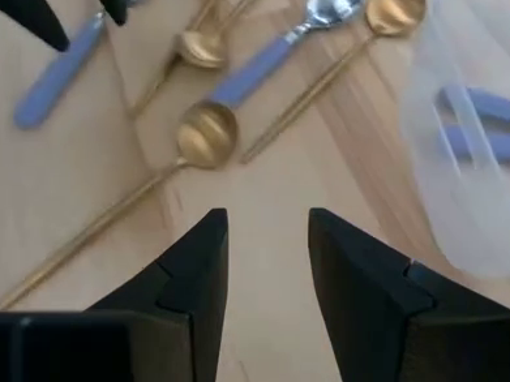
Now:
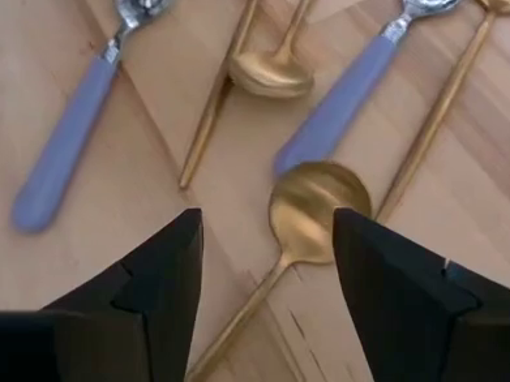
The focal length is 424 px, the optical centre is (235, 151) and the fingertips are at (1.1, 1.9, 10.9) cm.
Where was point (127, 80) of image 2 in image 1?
[108, 43]
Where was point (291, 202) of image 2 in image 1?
[191, 126]
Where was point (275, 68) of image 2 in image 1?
[206, 47]
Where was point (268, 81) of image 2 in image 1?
[197, 54]
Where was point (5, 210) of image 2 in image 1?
[11, 114]
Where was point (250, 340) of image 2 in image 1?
[144, 204]
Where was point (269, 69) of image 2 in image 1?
[201, 47]
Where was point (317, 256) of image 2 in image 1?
[201, 161]
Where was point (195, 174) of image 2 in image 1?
[141, 112]
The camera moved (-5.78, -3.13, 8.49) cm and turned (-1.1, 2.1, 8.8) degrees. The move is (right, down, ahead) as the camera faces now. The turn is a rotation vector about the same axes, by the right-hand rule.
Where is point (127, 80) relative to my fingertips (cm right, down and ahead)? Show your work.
Match in image 1: (108, 43)
Lens distortion: small
Without the rotation = (108, 43) rotated by (1.1, -2.1, -8.8) degrees = (74, 55)
Disparity in x = 74 - 127 = -53 px
Pixels from centre = 74 - 235 = -161 px
Depth = (focal length · move right - pixels from centre · move ahead) / disparity = (424 · (-5.78) - (-161) · 8.49) / (-53) = (-2450.72 - (-1366.89)) / (-53) = -1083.83 / (-53) = 20.4 cm
Right of the camera = (x - centre x) · depth / focal length = (127 - 235) · 20.4 / 424 = -5.2 cm
Down from the camera = (y - centre y) · depth / focal length = (80 - 151) · 20.4 / 424 = -3.4 cm
Offset = (right, down, depth) - fingertips = (-5.2, -3.4, 20.4) - (1.1, 1.9, 10.9) = (-6.3, -5.3, 9.5) cm
Between the fingers? no
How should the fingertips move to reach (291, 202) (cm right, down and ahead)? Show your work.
Match in image 1: (191, 126)
Lens distortion: small
Without the rotation = (191, 126) rotated by (1.1, -2.1, -8.8) degrees = (171, 126)
Disparity in x = 171 - 291 = -120 px
Pixels from centre = 171 - 235 = -64 px
Depth = (focal length · move right - pixels from centre · move ahead) / disparity = (424 · (-5.78) - (-64) · 8.49) / (-120) = (-2450.72 - (-543.36)) / (-120) = -1907.36 / (-120) = 15.9 cm
Right of the camera = (x - centre x) · depth / focal length = (291 - 235) · 15.9 / 424 = 2.1 cm
Down from the camera = (y - centre y) · depth / focal length = (202 - 151) · 15.9 / 424 = 1.9 cm
Offset = (right, down, depth) - fingertips = (2.1, 1.9, 15.9) - (1.1, 1.9, 10.9) = (1.0, 0.0, 5.0) cm
Between the fingers? no
